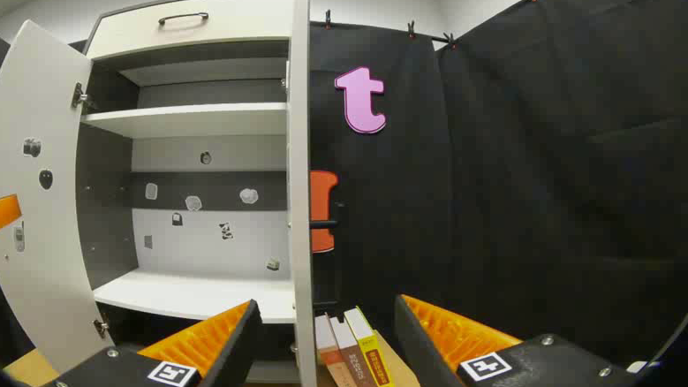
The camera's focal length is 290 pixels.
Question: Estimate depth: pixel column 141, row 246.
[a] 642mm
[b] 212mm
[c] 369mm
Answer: a

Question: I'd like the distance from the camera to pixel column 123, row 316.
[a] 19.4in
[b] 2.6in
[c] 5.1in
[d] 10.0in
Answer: a

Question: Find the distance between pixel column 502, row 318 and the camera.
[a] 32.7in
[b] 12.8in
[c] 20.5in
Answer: a

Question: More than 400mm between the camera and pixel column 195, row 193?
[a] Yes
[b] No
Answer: a

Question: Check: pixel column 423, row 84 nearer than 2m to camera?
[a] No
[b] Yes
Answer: b

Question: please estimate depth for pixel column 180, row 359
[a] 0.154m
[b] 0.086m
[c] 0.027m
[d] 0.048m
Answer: b

